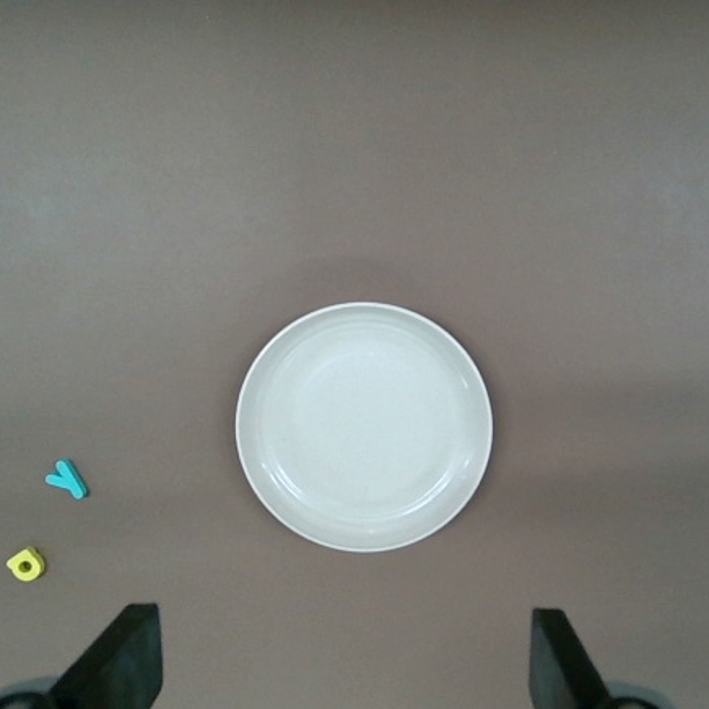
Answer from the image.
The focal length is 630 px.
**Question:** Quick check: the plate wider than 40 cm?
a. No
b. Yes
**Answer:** a. No

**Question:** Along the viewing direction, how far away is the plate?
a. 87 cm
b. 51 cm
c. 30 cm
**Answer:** b. 51 cm

